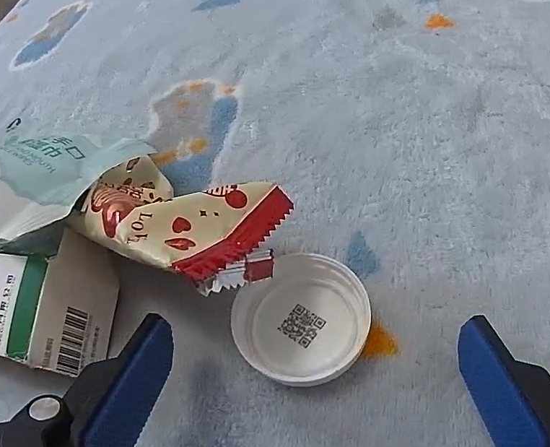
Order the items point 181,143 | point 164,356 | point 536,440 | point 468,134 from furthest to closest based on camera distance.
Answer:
1. point 181,143
2. point 468,134
3. point 164,356
4. point 536,440

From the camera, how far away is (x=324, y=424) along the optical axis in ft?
0.383

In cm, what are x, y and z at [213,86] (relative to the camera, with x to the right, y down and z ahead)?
(-3.1, -6.7, 20.9)

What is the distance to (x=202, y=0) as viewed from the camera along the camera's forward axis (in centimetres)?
26.5

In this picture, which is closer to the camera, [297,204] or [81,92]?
[297,204]

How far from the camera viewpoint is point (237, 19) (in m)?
0.241

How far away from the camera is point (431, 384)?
116 millimetres

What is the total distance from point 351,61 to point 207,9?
11.4cm

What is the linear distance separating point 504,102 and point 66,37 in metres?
0.292

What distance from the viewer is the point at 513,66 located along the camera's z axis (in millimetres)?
179

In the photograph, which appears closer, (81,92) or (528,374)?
(528,374)

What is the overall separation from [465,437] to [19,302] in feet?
0.467

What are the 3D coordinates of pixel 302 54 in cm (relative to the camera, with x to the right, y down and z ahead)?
(1.3, -8.4, 20.9)

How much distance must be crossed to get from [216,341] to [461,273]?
0.081 m

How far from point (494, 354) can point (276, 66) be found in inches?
6.62

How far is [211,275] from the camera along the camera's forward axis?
9.8 cm

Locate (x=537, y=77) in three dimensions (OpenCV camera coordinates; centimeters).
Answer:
(12.1, -6.8, 17.2)

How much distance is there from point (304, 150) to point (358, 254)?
2.02 inches

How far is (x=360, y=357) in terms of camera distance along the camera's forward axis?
12.5 centimetres

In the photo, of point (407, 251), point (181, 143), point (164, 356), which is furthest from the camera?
point (181, 143)

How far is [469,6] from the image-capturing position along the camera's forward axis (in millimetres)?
211

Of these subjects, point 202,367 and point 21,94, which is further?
point 21,94

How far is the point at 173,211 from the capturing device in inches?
4.38
